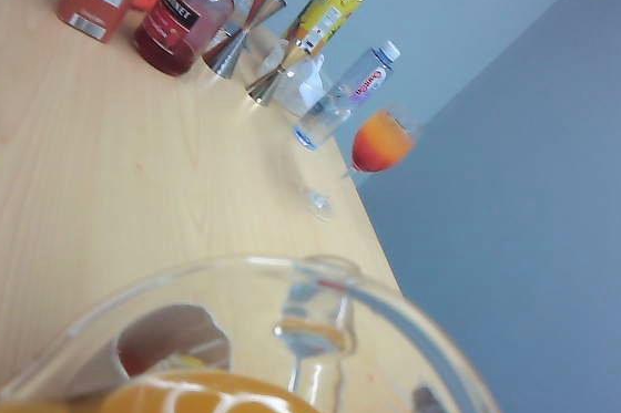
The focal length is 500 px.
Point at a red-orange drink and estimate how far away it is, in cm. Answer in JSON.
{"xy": [380, 141], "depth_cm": 72.9}
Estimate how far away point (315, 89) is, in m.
1.022
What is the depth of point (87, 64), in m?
0.617
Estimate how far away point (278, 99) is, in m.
0.987
